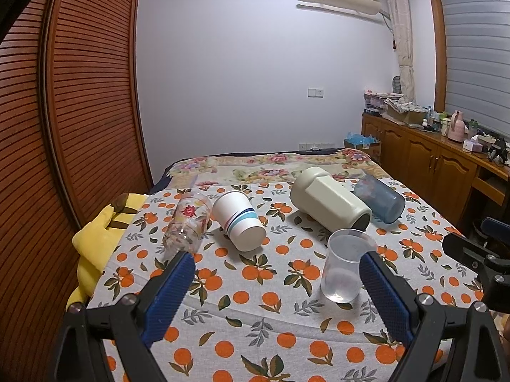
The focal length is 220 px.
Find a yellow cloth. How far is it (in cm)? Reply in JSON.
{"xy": [98, 238], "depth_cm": 41.9}
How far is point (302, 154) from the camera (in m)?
1.589
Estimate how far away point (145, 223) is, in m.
0.379
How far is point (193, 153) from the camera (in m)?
2.200
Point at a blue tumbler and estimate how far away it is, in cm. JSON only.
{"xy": [379, 199], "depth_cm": 38.7}
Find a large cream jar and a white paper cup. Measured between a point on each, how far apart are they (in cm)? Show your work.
Large cream jar: at (330, 200), depth ≈ 34.5 cm
White paper cup: at (239, 220), depth ≈ 31.7 cm
Difference in the image plane ≈ 14.3 cm
Depth difference = 34.5 - 31.7 = 2.8 cm
Straight-line distance = √(difference in the image plane² + depth difference²) = √(14.3² + 2.8²) = 14.6 cm
